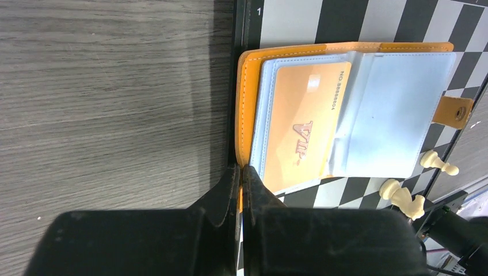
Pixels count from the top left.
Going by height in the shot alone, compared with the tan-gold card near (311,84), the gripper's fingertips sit lower.
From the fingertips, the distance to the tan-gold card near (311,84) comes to 0.06 m.
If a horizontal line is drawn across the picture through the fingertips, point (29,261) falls below it.
